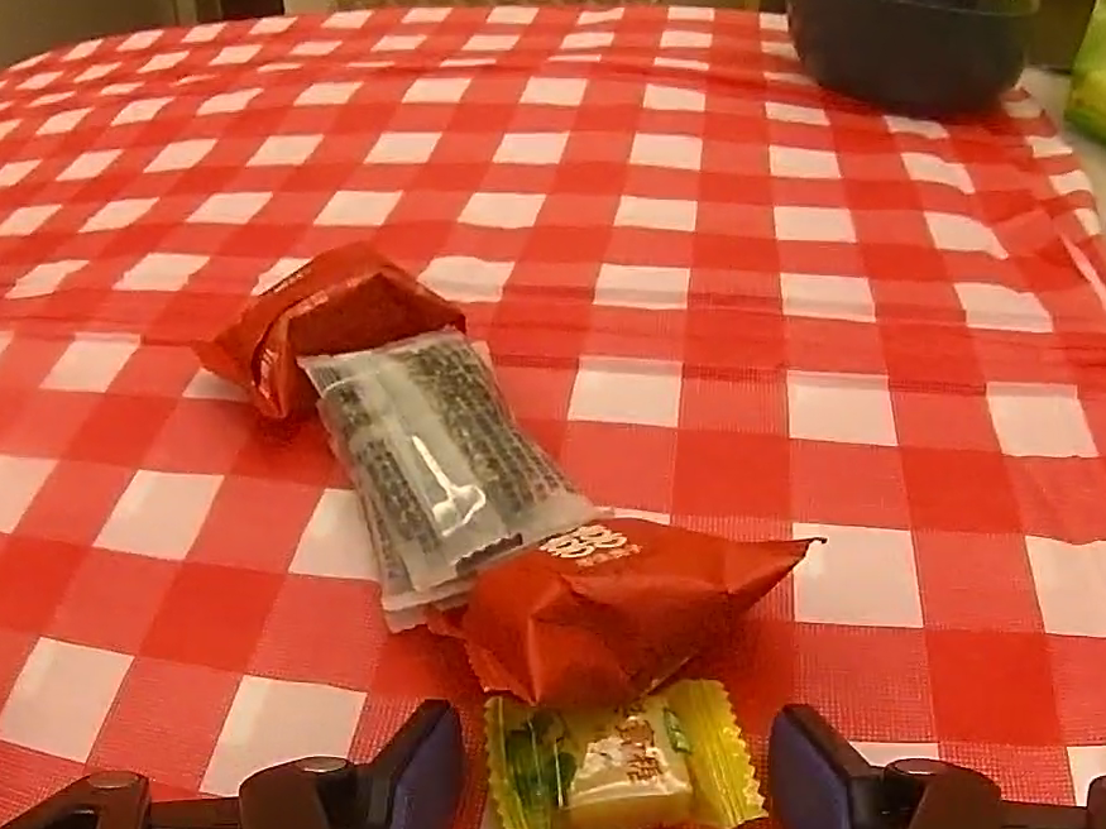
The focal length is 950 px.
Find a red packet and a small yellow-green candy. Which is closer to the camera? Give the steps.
Red packet: at (328, 332), depth ~ 23.2 cm
Small yellow-green candy: at (618, 775), depth ~ 15.4 cm
Depths: 15.4 < 23.2
Closer to the camera: small yellow-green candy
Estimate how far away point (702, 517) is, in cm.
21.2
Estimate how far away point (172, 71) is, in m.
0.489
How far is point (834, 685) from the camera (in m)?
0.180
